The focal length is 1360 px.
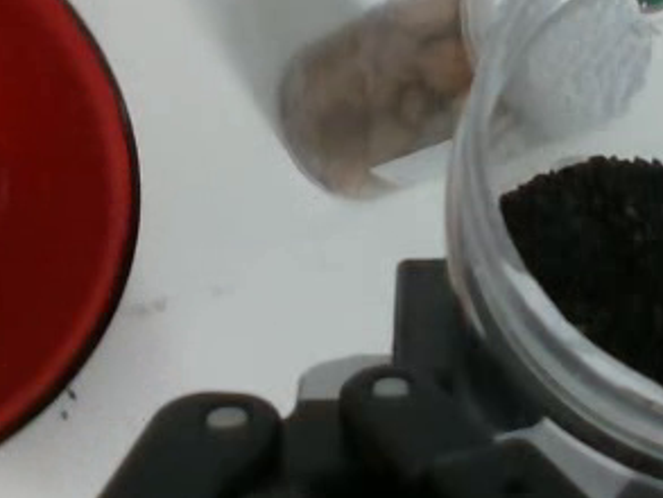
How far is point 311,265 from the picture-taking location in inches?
18.82

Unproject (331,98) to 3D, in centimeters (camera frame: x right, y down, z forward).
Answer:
(0.0, -5.1, 45.7)

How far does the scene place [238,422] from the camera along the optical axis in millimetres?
140

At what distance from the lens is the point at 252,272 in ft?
1.525

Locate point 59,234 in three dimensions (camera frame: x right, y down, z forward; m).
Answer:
(-0.074, -0.004, 0.381)

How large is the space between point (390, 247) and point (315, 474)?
360 mm

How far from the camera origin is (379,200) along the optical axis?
1.635 ft

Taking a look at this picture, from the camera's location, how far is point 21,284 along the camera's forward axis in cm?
38.0

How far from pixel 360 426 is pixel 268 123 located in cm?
34.7

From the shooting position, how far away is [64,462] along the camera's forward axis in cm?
41.8

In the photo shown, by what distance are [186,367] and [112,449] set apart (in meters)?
0.035

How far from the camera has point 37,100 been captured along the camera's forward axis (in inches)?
15.19

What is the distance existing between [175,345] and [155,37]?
10.3cm

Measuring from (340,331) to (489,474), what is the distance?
1.188 feet

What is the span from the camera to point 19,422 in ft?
1.142

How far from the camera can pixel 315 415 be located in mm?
149

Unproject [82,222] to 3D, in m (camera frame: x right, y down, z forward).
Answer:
(-0.067, -0.007, 0.378)

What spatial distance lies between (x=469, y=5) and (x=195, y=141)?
11.5cm
